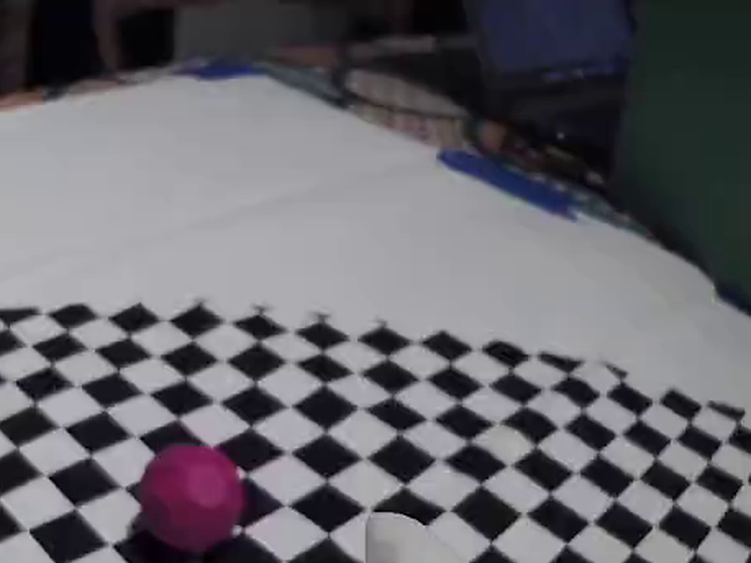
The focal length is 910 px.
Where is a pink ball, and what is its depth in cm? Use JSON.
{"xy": [191, 493], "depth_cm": 26.8}
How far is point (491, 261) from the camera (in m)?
0.483
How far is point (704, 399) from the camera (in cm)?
39.0
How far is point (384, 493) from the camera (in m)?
0.318
